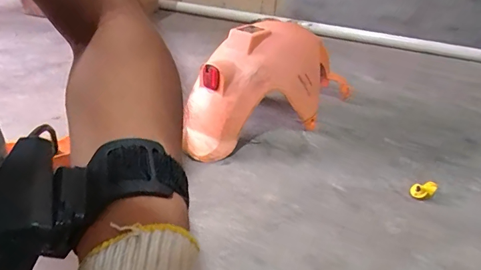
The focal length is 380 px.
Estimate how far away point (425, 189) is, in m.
0.596
